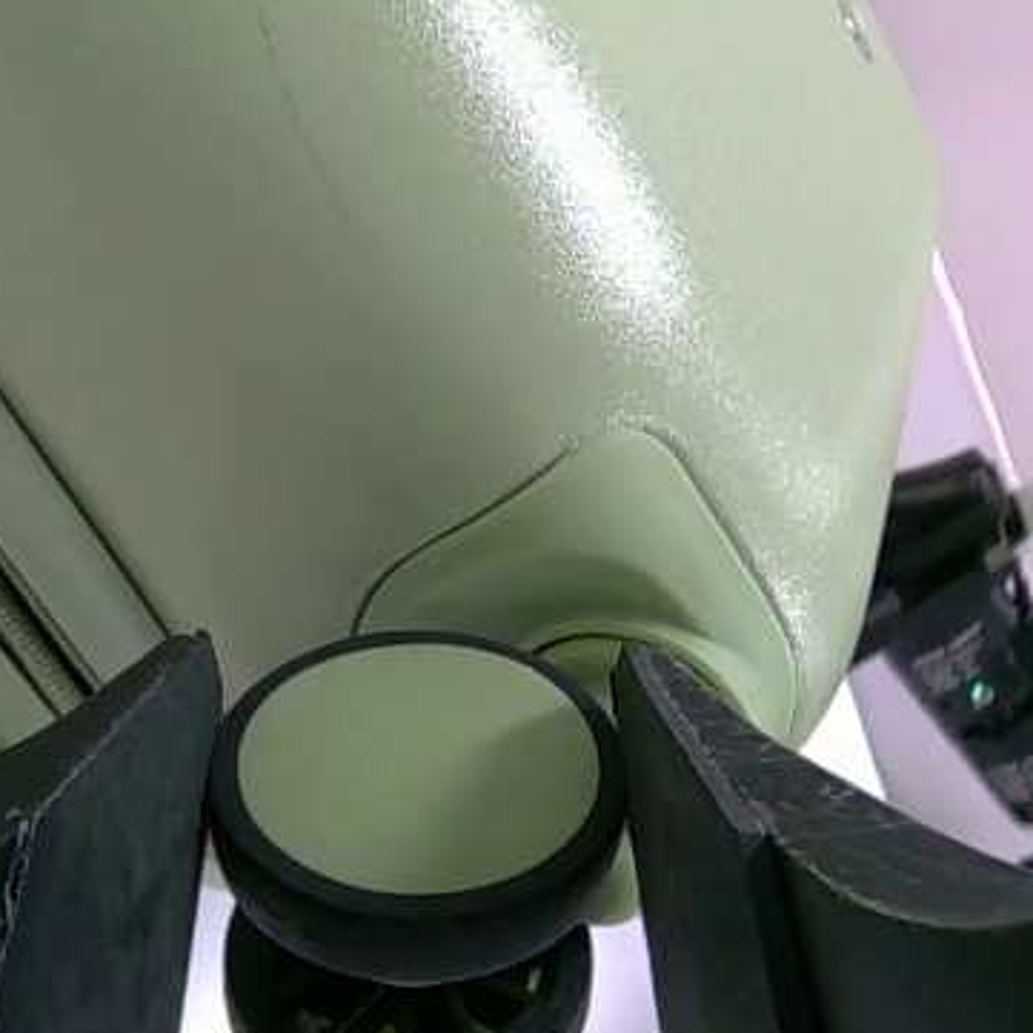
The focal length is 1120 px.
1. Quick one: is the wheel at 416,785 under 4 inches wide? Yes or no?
yes
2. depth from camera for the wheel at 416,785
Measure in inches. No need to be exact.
5 inches
